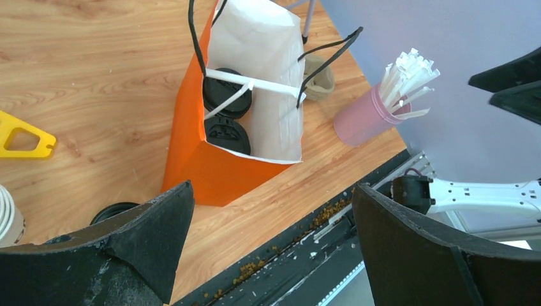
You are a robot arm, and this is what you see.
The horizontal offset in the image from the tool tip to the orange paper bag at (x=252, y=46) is 3.4 centimetres to the left.
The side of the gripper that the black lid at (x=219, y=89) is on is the left.
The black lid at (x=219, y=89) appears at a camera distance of 42.9 centimetres.
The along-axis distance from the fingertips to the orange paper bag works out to 30.8 centimetres.
